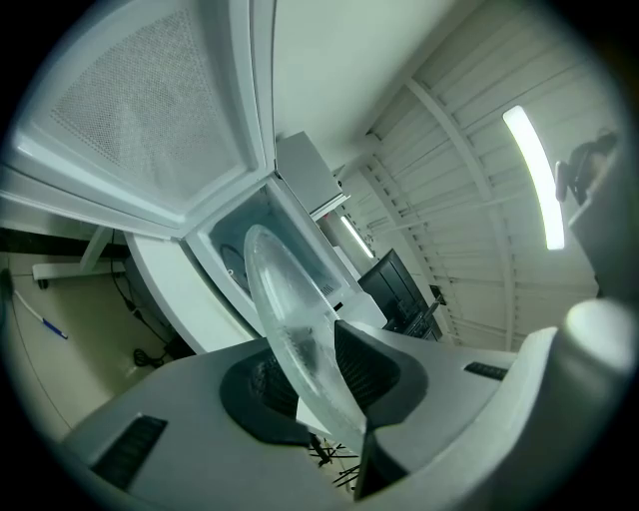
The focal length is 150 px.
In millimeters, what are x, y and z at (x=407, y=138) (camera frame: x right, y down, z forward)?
(1129, -1496, 1503)

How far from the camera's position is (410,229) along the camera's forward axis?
2514mm

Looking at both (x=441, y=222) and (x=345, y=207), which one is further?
(x=345, y=207)

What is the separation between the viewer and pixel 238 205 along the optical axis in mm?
292

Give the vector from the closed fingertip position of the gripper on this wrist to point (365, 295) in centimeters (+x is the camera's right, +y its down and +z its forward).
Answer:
(9.7, 4.4, 22.3)

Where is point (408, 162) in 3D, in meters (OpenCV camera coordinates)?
(1.231, -1.279, 1.736)

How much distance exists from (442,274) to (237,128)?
3439 millimetres

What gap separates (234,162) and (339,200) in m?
0.86

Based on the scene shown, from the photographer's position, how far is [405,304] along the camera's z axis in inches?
46.04

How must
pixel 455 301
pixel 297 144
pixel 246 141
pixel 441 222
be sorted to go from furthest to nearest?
pixel 455 301, pixel 441 222, pixel 297 144, pixel 246 141

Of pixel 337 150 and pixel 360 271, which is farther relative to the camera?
pixel 360 271

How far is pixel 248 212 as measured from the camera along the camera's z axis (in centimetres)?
40.5

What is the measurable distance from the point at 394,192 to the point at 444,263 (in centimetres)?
157.0

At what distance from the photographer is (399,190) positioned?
7.179 ft

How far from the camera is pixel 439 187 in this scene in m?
1.60

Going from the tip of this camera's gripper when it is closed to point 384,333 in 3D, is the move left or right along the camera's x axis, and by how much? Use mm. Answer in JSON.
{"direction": "right", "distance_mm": 30}

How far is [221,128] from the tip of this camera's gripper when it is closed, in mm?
241

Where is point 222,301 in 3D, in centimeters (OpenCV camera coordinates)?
(-21.0, 10.3, 28.3)

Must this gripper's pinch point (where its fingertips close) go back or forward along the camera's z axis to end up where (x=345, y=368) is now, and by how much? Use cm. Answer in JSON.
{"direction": "back", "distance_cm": 2.2}

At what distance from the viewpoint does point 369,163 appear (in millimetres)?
2298

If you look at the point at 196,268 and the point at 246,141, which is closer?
the point at 246,141

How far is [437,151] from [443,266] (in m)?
1.99

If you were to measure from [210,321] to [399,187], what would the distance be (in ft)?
8.86

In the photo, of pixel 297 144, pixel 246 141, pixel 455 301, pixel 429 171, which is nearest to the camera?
pixel 246 141

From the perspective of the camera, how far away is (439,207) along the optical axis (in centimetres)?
177.4

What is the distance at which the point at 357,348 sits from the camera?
0.253ft

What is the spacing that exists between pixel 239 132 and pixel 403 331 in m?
1.43
